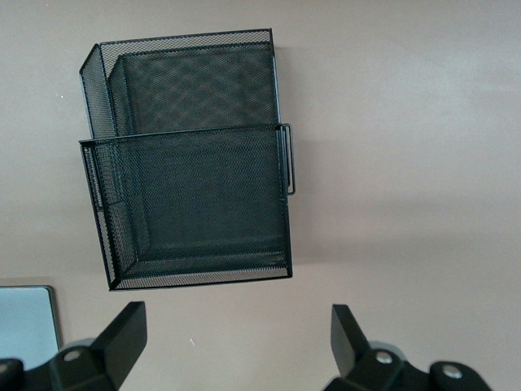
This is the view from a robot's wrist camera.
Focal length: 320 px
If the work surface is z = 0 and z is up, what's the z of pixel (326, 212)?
0.0 cm
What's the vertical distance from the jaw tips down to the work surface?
39.0 cm
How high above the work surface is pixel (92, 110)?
11.7 cm
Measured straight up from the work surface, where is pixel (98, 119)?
10.5 cm
